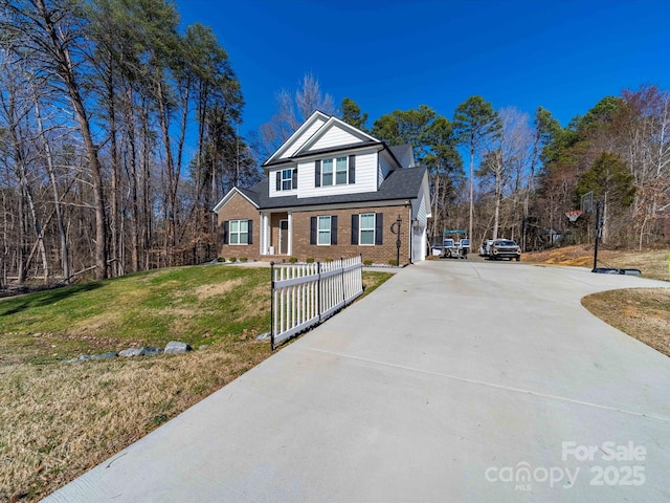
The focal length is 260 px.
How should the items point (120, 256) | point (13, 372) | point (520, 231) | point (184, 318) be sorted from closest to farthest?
point (13, 372), point (184, 318), point (120, 256), point (520, 231)

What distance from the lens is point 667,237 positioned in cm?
1489

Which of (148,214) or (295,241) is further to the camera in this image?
(148,214)

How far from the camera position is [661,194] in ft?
46.8

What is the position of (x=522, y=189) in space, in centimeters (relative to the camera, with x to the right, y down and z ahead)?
(2073, -687, 2816)

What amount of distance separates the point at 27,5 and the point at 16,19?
719 millimetres

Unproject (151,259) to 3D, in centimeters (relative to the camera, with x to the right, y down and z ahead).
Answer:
(-1322, 57, 1838)

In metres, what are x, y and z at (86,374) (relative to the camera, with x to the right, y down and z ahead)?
(-3.01, 1.49, 3.09)

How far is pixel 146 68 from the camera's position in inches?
601

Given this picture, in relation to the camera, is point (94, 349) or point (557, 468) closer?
point (557, 468)

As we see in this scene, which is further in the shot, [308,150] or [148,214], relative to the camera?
[148,214]

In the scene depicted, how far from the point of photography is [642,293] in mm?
6133

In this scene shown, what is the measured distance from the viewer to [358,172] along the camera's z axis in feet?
43.3

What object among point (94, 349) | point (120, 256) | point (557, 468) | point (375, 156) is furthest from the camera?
point (120, 256)

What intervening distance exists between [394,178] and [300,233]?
230 inches

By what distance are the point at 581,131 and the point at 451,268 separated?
2705 cm

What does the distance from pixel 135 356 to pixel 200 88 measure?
68.8 ft

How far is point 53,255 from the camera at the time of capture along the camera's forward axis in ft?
64.1

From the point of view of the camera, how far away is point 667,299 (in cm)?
568

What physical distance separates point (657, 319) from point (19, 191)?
2541cm

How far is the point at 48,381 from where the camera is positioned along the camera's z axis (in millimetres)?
2939

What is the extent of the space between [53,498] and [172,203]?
18717mm

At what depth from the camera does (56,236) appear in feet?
62.3
